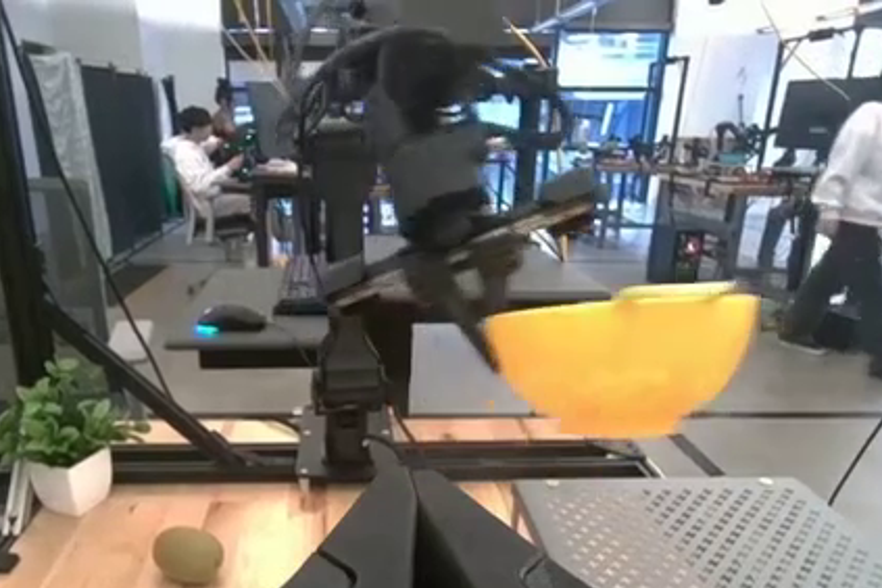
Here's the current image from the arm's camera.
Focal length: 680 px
Question: I need to know whether the yellow perforated bowl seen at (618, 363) is less than 70 centimeters from the hand's fingertips.
Options: Yes | No
Answer: Yes

